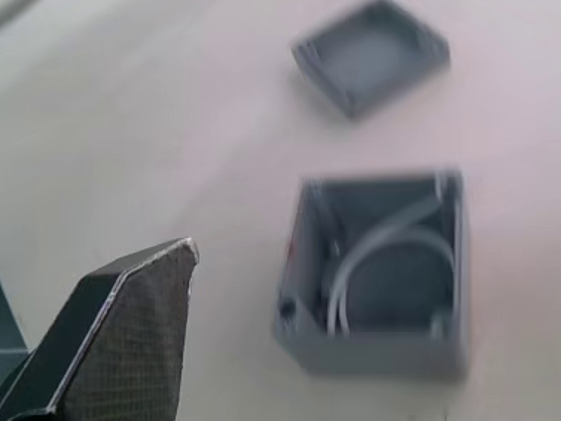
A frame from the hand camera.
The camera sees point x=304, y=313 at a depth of 211 millimetres.
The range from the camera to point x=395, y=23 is 371 millimetres.
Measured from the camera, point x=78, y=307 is 78 millimetres away.
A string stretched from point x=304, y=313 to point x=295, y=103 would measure 181 millimetres.
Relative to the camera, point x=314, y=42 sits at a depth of 379 millimetres.
